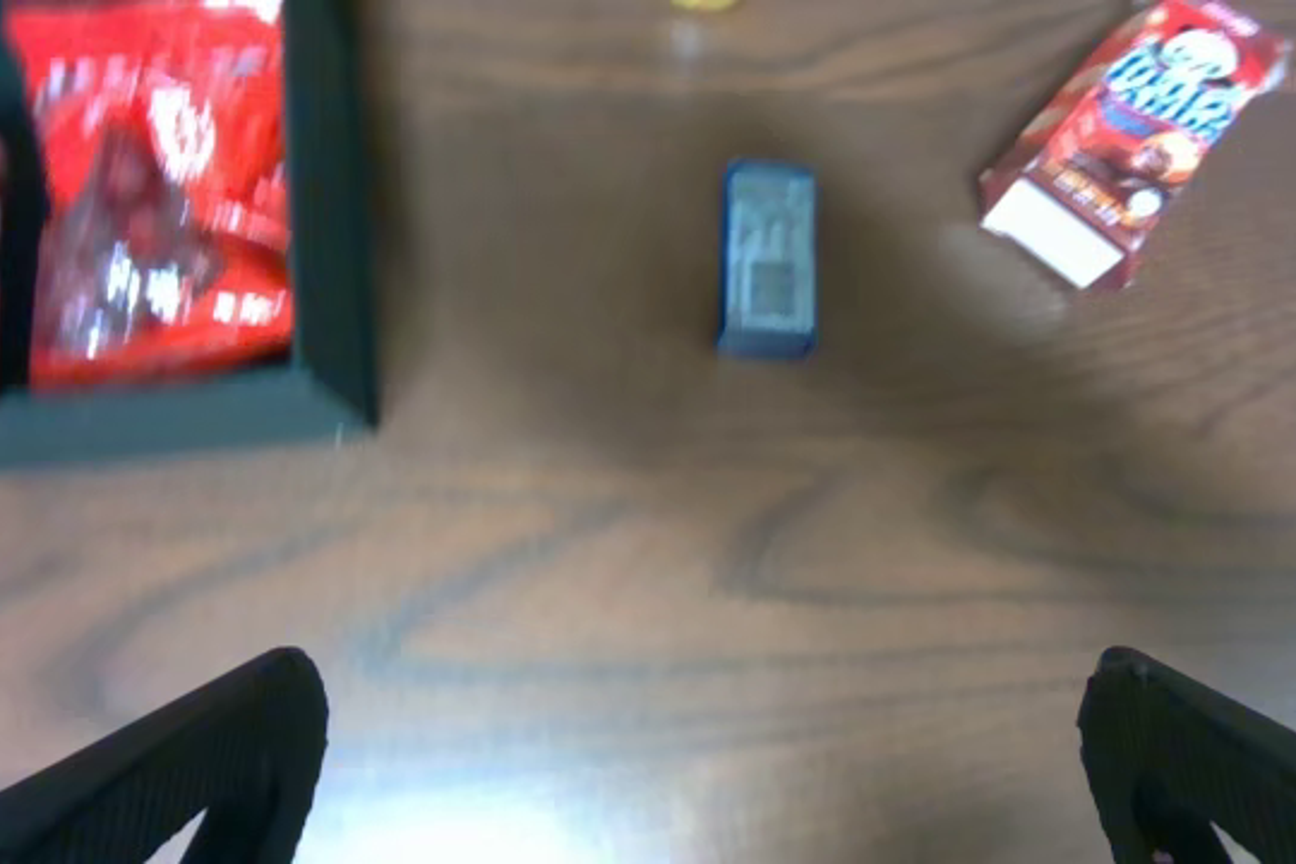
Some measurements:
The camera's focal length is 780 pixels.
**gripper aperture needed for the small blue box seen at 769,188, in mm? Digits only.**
38

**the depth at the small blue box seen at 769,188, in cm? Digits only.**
32.3

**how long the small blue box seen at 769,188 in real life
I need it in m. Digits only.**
0.080

